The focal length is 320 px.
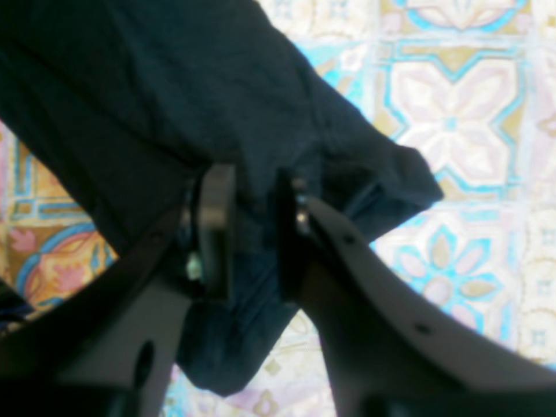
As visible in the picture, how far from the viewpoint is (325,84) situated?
156mm

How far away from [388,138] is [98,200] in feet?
0.47

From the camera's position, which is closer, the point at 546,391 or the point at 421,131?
the point at 546,391

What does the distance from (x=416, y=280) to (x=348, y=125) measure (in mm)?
92

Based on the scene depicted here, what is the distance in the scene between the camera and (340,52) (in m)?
0.17

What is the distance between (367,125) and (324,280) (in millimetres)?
101

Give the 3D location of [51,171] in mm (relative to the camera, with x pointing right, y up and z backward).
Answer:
(-114, 19, -149)

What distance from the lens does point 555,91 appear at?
186 mm

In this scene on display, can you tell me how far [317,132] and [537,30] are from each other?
0.14 metres

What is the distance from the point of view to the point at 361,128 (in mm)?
155

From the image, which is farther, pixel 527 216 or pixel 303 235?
pixel 527 216

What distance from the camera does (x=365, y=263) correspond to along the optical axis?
75 mm

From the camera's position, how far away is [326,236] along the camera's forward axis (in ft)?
0.28

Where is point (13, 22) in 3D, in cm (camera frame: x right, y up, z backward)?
(-12.8, 9.0, -14.1)

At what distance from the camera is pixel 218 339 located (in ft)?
0.48

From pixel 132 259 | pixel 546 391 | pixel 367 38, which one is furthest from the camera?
pixel 367 38

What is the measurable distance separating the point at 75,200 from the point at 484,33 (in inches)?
9.11

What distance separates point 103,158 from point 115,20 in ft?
0.21

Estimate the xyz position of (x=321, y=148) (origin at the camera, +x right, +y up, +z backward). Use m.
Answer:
(0.020, 0.027, -0.148)

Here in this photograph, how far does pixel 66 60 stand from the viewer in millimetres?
133

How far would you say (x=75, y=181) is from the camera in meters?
0.14

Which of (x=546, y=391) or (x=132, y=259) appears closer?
(x=546, y=391)

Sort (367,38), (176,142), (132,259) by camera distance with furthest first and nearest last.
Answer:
(367,38)
(176,142)
(132,259)
